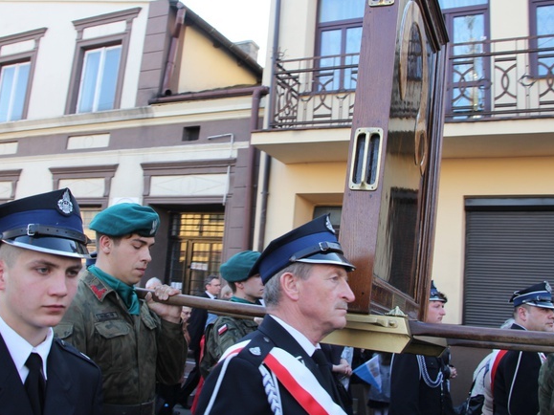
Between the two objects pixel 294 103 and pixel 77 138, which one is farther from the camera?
pixel 77 138

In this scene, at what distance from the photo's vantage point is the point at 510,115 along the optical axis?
7.96 m

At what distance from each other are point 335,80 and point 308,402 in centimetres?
815

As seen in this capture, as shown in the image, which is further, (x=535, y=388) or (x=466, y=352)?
(x=466, y=352)

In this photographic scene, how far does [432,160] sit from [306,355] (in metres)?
1.29

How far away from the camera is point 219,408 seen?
1.75 meters

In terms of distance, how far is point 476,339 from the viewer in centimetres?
173

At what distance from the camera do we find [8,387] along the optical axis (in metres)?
1.67

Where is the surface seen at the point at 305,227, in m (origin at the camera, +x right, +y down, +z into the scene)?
(0.10, 0.07, 2.06)

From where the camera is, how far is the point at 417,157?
245 cm

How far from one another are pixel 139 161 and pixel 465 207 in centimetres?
584

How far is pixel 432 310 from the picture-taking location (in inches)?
196

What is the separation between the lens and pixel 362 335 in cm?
166

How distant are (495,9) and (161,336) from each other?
7.88m

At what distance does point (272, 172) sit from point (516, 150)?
3.79 meters

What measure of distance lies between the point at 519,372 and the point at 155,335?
7.87 ft

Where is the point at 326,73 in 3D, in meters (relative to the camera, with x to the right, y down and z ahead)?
(0.83, -2.25, 9.59)

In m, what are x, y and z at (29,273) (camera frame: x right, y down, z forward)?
(-0.82, 0.22, 1.88)

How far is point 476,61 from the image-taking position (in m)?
8.48

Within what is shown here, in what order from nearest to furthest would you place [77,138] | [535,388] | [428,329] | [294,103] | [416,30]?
[428,329] → [416,30] → [535,388] → [294,103] → [77,138]

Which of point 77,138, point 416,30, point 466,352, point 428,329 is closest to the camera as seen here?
point 428,329

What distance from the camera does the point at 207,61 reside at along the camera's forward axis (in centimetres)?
1230

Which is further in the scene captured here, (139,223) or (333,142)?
(333,142)
